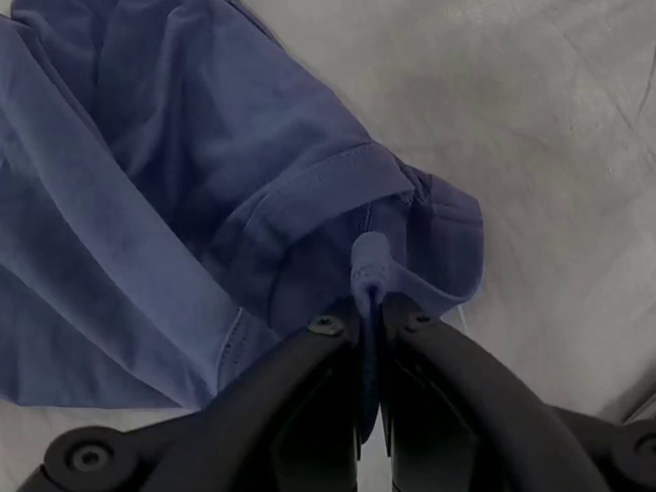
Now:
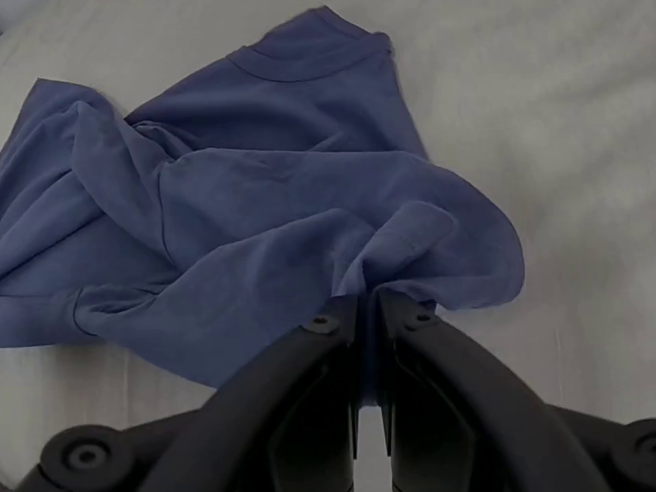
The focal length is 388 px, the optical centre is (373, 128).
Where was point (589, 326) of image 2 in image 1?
[470, 169]
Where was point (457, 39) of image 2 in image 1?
out of view
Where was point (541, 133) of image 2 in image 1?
out of view
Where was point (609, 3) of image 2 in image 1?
out of view
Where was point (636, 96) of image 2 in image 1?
out of view
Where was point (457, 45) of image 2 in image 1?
out of view
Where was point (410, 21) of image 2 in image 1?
out of view
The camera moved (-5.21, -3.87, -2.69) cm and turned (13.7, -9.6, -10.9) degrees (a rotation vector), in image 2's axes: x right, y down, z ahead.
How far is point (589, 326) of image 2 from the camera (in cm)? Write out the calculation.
Same point in image 1: (470, 169)
Lens distortion: too large to triangulate
Estimated depth ≈ 15.5 cm
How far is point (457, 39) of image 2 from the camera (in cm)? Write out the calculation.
Same point in image 1: out of view, so can't triangulate
Estimated depth ≈ 29.6 cm
